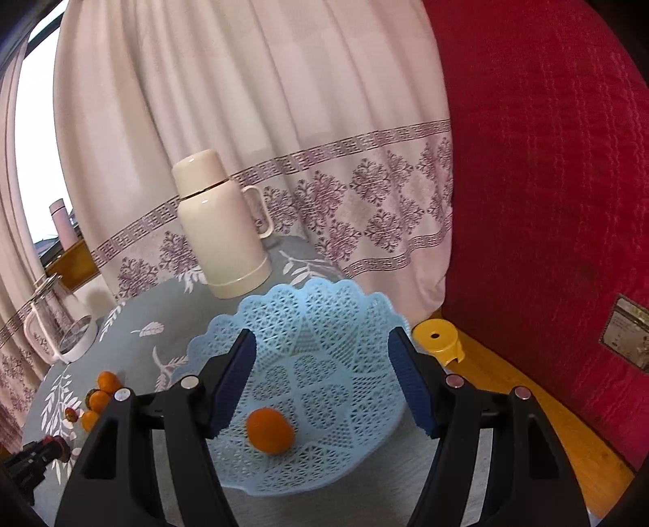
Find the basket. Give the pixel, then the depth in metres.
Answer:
[325, 308], 0.262 metres

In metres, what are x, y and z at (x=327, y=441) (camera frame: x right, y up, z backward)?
(0.004, -0.133, -0.158)

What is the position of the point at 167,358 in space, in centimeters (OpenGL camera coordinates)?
(-22.2, -13.1, -29.1)

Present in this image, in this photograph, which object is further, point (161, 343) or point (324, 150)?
point (324, 150)

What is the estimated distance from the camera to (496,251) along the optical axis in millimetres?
760

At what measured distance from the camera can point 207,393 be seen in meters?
0.071

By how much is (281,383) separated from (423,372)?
0.587 feet

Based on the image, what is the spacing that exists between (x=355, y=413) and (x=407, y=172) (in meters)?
0.770

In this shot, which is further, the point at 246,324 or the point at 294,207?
the point at 294,207

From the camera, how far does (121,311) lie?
0.462 meters

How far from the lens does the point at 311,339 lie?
25.9cm

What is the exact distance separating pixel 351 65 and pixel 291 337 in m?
0.720

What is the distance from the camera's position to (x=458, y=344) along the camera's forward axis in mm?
879

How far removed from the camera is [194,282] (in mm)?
492

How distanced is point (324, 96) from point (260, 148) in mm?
242

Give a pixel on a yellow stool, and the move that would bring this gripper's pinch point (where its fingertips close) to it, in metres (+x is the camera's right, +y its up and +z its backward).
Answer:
[436,341], offset (0.459, -0.261, -0.771)

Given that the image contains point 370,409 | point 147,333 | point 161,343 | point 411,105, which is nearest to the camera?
point 370,409

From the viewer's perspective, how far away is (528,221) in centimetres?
59.7

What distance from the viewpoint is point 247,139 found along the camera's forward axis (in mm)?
561
